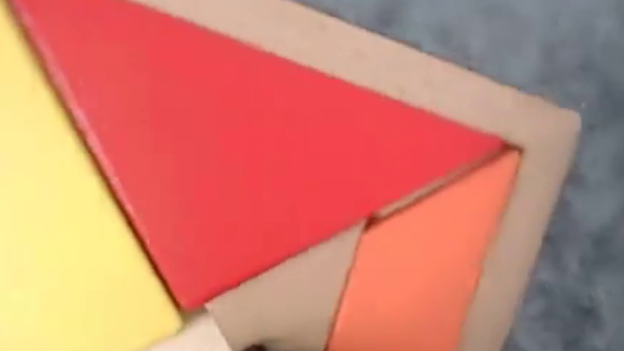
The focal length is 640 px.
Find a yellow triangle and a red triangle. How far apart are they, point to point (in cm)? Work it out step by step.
Yellow triangle: at (29, 289), depth ~ 12.8 cm
Red triangle: at (240, 154), depth ~ 13.1 cm
Difference across the image ~ 5.0 cm
Depth difference = 13.1 - 12.8 = 0.3 cm
Total distance = sqrt(difference across the image**2 + depth difference**2) = sqrt(5.0**2 + 0.3**2) = 5.0 cm
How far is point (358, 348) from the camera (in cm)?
14.0
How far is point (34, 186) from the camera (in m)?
0.126
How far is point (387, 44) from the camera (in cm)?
13.2
